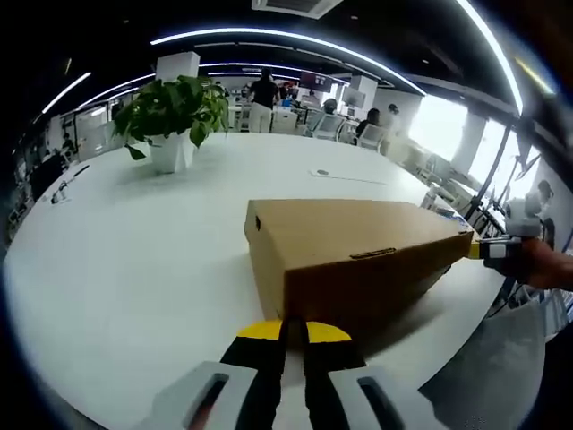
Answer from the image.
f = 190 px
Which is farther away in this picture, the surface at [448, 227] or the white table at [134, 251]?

the white table at [134, 251]

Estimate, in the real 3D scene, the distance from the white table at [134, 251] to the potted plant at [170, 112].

32.4 centimetres

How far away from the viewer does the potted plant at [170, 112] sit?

30.5 centimetres

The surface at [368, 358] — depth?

17.9 centimetres

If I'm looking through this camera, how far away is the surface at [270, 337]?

8.4 centimetres

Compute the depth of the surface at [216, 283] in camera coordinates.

23.1 centimetres

